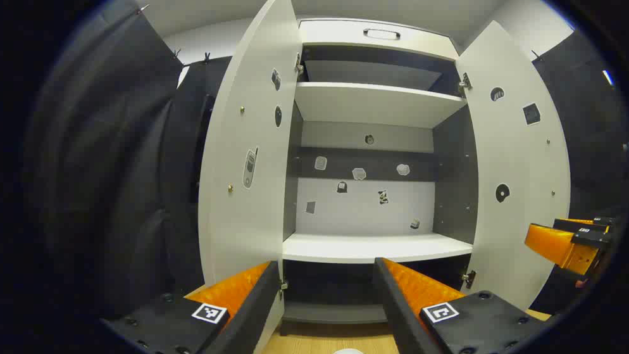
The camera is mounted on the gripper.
The z-distance from the camera to the white shoe cabinet @ (365, 246) is 46 centimetres.
The camera sees the spot at (421, 296) at a depth of 8 centimetres.
The estimated depth of the spot at (229, 223) from the camera is 19 centimetres.
The range from the camera to the spot at (245, 314) is 8 centimetres.
Checking the spot at (411, 42) against the spot at (156, 192), the one with less depth is the spot at (411, 42).
The camera sees the spot at (283, 206) at a depth of 39 centimetres.
Relative to the camera, the spot at (301, 41) sits at a depth of 44 centimetres.
